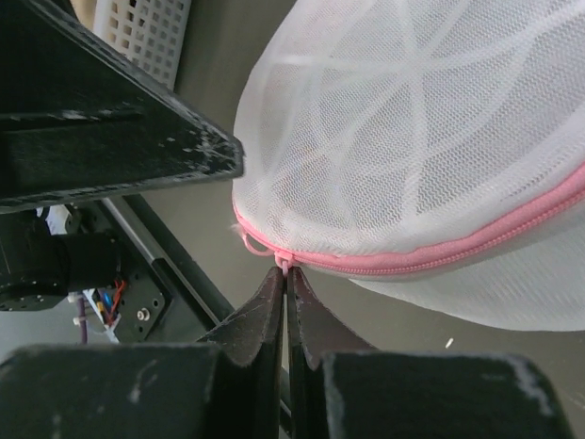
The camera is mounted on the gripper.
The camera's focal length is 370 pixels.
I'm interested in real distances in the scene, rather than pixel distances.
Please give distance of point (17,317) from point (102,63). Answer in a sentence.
The distance is about 24.7 inches.
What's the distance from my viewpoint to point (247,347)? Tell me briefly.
Estimated at 2.9 inches.
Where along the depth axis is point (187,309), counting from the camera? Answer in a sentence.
It's roughly 14.6 inches from the lens.
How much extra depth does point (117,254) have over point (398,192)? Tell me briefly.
11.2 inches, approximately.
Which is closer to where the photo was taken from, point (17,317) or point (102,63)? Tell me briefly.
Closer: point (102,63)
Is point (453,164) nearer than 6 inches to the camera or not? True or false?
True.
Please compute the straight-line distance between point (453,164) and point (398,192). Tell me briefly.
Approximately 0.8 inches.
